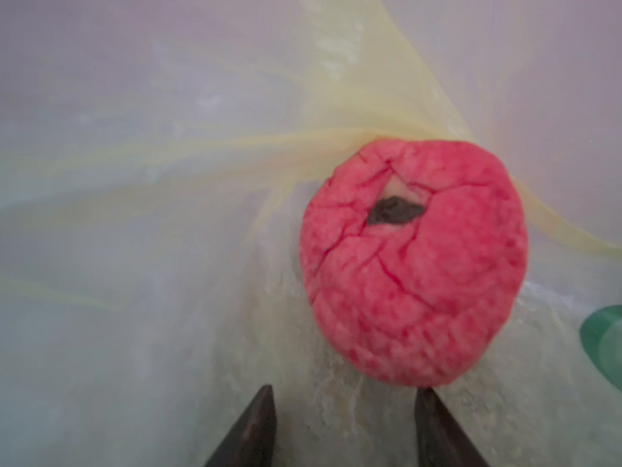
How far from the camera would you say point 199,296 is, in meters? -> 0.134 m
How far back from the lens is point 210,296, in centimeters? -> 13.3 cm
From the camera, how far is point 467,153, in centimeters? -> 8.7 cm
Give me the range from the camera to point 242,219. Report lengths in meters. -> 0.157 m
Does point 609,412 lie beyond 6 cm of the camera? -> Yes
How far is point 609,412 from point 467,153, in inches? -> 3.6 in
